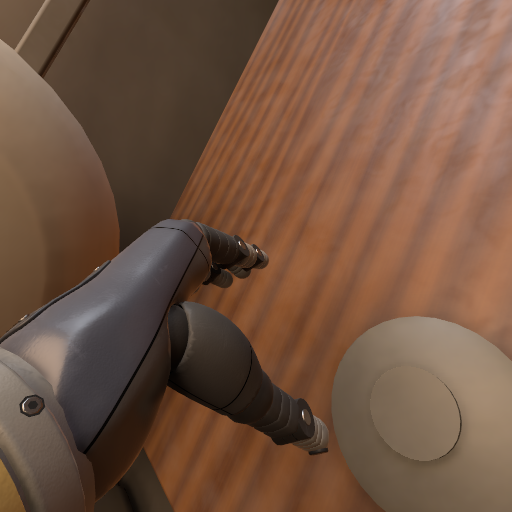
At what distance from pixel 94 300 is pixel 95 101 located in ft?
4.142

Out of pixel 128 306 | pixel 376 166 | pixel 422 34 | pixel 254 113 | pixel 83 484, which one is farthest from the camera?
pixel 254 113

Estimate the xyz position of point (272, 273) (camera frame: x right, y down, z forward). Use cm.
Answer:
(2.3, 2.4, 41.2)

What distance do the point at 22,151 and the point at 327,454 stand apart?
15.42 inches

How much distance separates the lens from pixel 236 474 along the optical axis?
325mm

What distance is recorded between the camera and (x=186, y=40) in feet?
4.041

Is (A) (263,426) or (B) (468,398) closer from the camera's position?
(A) (263,426)

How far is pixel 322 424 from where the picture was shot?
5.93 inches

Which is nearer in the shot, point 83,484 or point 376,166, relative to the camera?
point 83,484

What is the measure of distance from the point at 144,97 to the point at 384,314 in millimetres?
1247

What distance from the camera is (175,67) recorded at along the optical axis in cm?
122.3

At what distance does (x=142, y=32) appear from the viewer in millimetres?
1130

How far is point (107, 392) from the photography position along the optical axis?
0.068m

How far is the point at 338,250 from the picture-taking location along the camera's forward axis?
350 mm

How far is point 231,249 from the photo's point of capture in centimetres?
16.9

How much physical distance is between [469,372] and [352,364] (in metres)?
0.087

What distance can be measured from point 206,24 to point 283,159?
115.0 centimetres

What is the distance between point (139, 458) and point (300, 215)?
71.1cm

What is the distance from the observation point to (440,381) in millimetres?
209

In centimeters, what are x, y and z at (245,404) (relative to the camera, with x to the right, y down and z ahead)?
(-0.4, 5.5, 11.0)

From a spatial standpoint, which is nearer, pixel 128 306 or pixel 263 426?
pixel 128 306

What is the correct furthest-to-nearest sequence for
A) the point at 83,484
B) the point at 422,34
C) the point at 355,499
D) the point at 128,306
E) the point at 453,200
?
the point at 422,34 > the point at 453,200 > the point at 355,499 > the point at 128,306 > the point at 83,484

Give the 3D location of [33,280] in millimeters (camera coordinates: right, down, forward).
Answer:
(-212, 23, 286)
